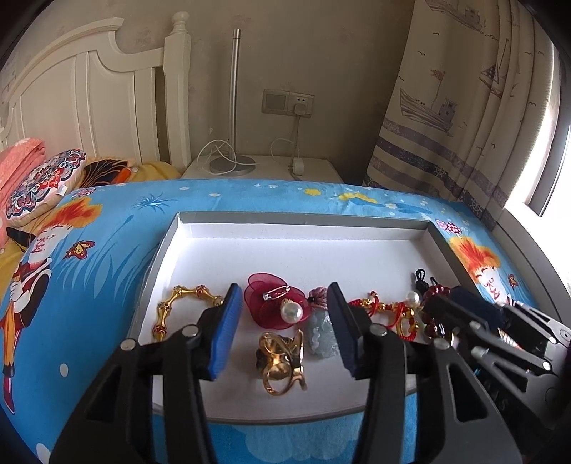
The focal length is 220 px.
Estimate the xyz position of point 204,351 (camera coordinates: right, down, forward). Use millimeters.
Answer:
(-29, 42, 69)

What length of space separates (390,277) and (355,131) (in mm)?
733

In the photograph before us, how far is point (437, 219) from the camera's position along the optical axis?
30.6 cm

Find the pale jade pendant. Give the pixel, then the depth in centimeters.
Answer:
(321, 335), 13.9 centimeters

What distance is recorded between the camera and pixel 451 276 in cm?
19.2

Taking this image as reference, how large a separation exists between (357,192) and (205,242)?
238 mm

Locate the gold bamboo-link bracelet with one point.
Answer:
[178, 303]

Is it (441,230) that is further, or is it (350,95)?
(350,95)

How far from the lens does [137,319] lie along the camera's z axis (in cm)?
11.2

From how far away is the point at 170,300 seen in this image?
0.488ft

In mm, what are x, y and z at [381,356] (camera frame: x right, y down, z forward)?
(32, 41, 60)

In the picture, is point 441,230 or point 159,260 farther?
point 441,230

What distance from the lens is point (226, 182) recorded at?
0.979ft

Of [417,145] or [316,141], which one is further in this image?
[316,141]

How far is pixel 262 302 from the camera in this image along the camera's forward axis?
145 millimetres

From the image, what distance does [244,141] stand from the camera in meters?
0.750

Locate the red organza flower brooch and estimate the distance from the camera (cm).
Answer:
(274, 303), 14.3 cm

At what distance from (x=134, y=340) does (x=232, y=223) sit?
155 mm

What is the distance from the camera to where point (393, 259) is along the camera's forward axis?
0.720 ft

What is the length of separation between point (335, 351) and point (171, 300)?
128mm
